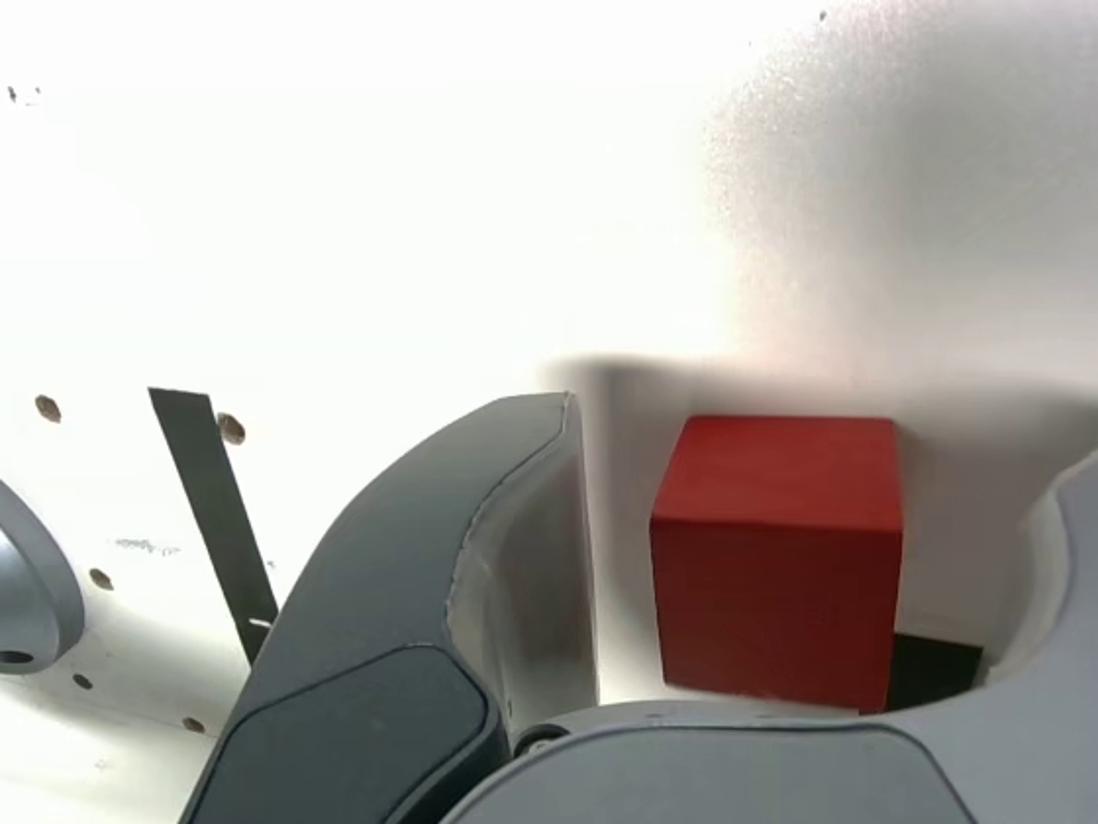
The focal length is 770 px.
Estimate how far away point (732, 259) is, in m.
0.143
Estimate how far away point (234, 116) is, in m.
0.157
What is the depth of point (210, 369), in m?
0.195
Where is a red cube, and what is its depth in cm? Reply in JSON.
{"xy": [779, 518], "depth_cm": 12.3}
